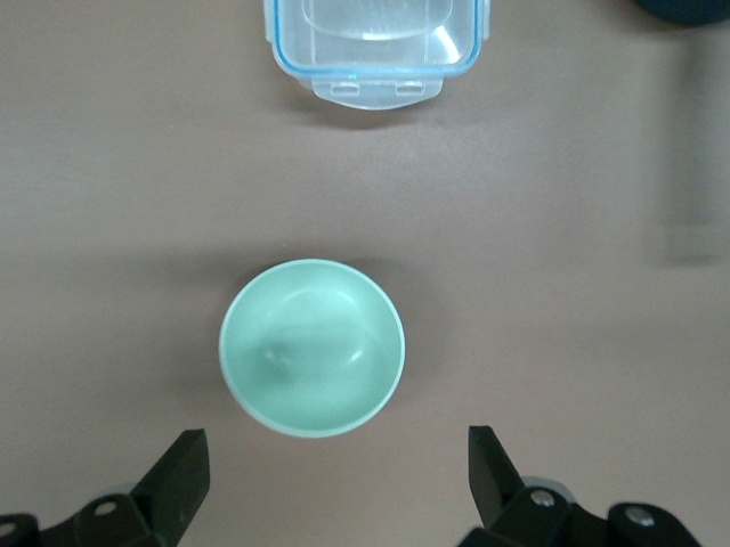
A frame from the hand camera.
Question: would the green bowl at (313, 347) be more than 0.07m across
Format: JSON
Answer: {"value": true}

